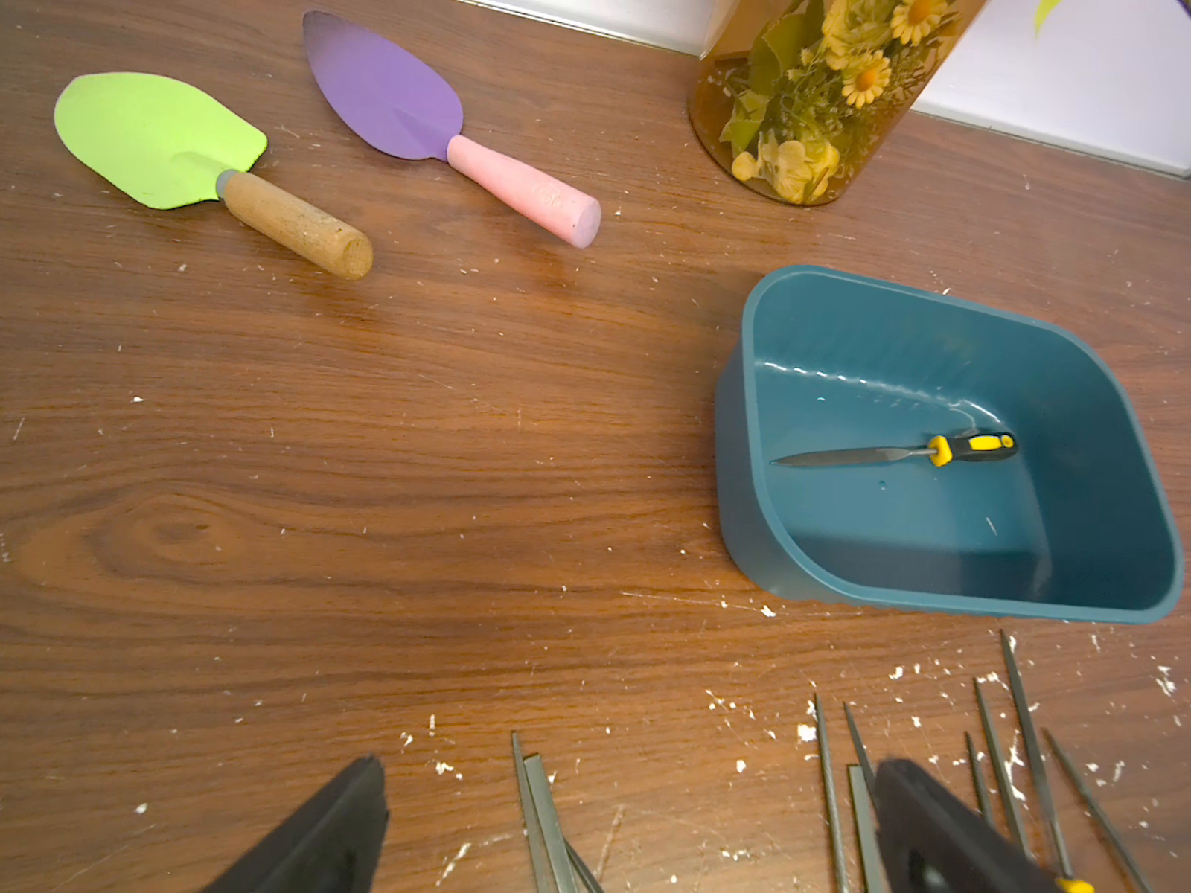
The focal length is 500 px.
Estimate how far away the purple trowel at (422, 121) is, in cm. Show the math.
True size ≈ 21.5 cm
Edges: (304, 37), (591, 242)
Size in the image = sqrt((591 - 304)^2 + (242 - 37)^2) = 353 px
Distance from the camera = focal length * true size / size in the image = 500 * 21.5 / 353 = 30.5 cm
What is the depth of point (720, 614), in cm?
26.0
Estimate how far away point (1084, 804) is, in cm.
27.6
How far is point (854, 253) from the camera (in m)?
0.379
